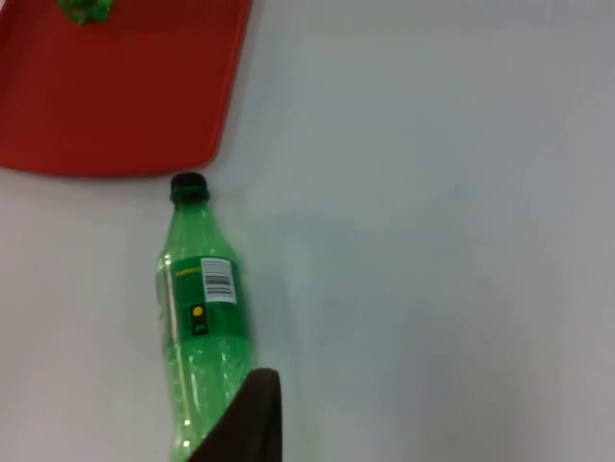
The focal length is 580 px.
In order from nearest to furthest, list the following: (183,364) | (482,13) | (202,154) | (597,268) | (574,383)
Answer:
(183,364), (574,383), (597,268), (202,154), (482,13)

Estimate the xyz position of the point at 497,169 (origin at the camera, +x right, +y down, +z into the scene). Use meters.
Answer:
(0.156, -0.064, 0.481)

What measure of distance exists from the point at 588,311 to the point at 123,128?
0.409 metres

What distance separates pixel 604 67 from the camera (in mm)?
515

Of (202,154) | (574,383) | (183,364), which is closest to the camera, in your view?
(183,364)

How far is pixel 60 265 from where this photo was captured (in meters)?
0.478

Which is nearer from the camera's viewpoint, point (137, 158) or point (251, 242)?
point (251, 242)

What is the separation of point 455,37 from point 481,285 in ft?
0.806

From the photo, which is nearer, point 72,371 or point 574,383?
point 574,383

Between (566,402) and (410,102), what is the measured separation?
274 millimetres

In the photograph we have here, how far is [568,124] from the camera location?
1.620ft

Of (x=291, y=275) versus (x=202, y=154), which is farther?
(x=202, y=154)

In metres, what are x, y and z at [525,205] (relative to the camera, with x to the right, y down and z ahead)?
(0.172, -0.033, 0.465)

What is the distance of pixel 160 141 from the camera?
51.6cm

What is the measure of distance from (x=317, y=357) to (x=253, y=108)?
23.6 centimetres

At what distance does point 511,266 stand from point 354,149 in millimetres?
161

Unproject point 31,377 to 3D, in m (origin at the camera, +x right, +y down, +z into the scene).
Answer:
(-0.204, 0.097, 0.440)

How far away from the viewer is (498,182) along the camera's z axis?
475 millimetres

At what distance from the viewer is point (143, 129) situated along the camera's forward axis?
0.524 metres

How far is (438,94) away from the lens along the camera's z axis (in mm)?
518

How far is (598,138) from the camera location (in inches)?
19.11

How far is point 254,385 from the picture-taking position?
10.6 centimetres

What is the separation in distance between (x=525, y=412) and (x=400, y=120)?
256mm
